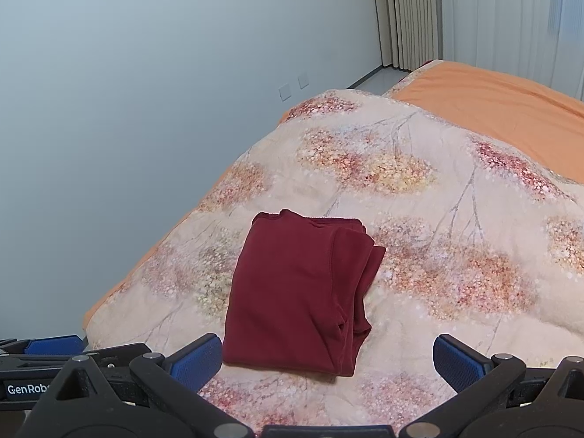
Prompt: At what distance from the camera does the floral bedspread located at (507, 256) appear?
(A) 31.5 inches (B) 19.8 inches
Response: B

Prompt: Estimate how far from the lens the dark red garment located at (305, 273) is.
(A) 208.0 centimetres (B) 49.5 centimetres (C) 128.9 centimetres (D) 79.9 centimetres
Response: B

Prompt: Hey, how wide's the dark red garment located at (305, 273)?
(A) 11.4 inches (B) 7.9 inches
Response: B

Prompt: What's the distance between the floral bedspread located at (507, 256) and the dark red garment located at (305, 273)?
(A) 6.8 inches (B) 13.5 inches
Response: B

